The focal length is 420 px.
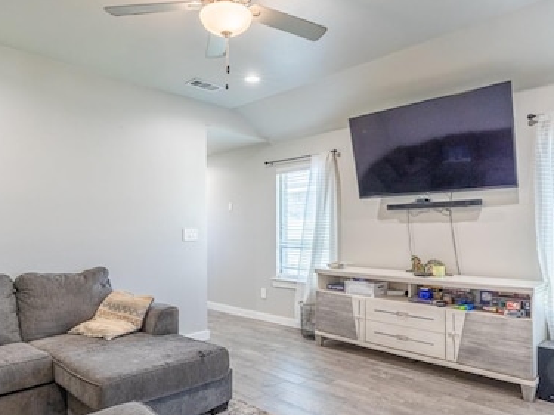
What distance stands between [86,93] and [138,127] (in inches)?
21.0

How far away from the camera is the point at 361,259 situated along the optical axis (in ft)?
14.9

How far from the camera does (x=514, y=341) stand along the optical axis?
2.97 m

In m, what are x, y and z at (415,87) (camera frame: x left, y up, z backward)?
(-1.27, 1.08, -3.88)

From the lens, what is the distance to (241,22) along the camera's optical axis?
212 cm

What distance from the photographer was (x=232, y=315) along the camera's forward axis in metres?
5.82

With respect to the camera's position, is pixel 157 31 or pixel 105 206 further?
pixel 105 206

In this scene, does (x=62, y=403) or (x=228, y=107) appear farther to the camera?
(x=228, y=107)

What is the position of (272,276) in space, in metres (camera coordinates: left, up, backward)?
(0.06, -0.93, -5.43)

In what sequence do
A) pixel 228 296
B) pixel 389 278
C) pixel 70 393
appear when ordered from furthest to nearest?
pixel 228 296 > pixel 389 278 > pixel 70 393

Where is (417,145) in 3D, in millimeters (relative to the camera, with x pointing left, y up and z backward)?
(-1274, 553, -3826)

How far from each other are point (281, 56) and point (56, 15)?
1.62 m

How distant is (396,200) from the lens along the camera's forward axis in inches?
168

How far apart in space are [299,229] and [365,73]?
7.04ft

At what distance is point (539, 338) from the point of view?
3.04 m

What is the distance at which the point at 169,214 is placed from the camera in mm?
4276

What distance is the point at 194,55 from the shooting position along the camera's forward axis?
11.3 feet

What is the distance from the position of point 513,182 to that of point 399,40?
4.69 feet

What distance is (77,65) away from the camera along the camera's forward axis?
372 centimetres

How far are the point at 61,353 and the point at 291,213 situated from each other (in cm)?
335

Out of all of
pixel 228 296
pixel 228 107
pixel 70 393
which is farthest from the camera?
pixel 228 296

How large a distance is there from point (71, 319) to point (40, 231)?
32.7 inches

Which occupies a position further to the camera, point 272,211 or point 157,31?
point 272,211
